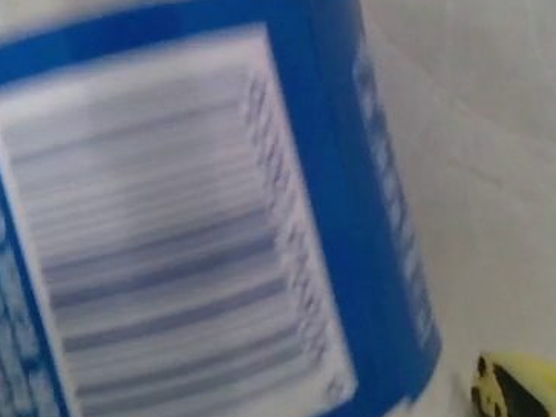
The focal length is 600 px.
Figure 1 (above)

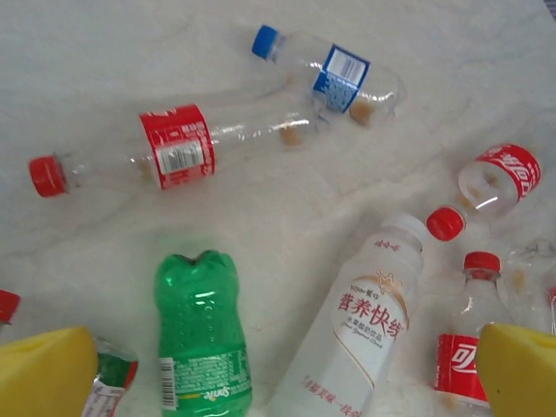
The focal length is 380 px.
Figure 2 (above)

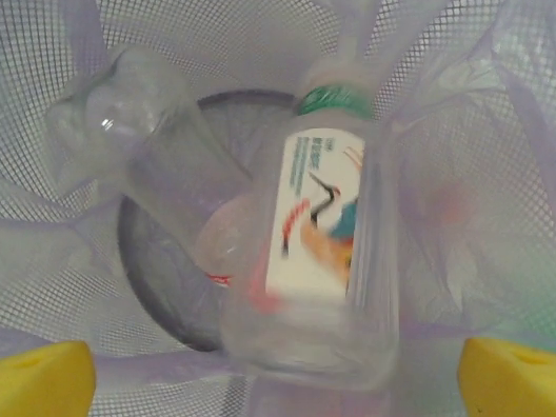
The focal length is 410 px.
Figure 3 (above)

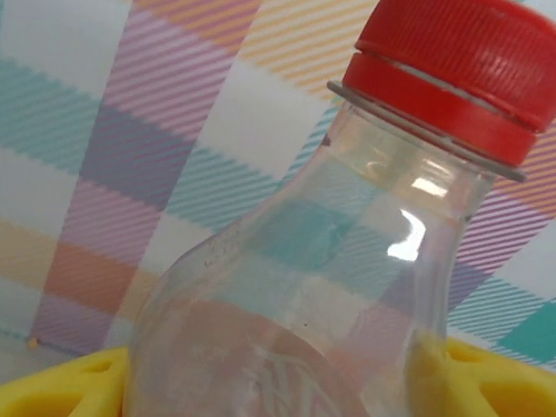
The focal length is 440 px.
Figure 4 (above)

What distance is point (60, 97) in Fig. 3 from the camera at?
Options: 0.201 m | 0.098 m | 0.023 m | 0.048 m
0.201 m
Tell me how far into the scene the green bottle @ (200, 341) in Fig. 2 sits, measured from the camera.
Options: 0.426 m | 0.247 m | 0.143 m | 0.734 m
0.247 m
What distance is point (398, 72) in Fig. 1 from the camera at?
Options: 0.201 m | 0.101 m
0.101 m
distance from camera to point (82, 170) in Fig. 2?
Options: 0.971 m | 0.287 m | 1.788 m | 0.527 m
0.287 m
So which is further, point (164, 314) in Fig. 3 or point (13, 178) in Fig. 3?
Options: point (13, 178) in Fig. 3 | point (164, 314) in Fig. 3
point (164, 314) in Fig. 3
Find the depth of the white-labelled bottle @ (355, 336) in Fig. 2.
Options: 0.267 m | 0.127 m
0.267 m
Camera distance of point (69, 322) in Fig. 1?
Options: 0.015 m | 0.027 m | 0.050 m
0.050 m
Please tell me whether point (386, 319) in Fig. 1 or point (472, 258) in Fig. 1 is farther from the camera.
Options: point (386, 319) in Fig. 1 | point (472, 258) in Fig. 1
point (472, 258) in Fig. 1
